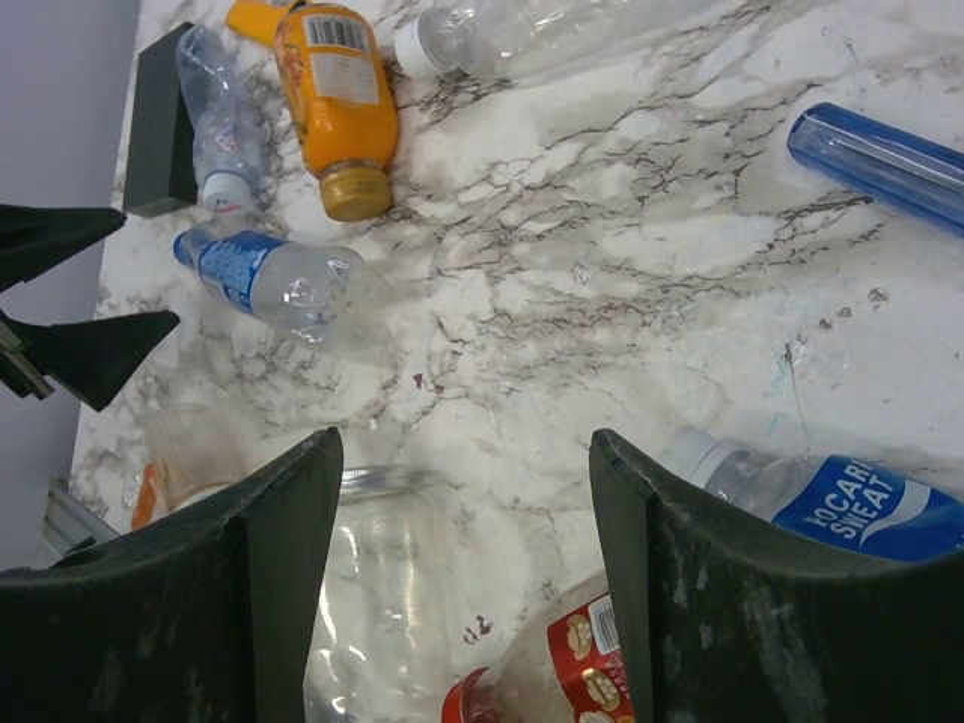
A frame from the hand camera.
**Question:** How big is the gap between the gripper tips and the orange bottle at <323, 44>?
**Answer:** about 286 mm

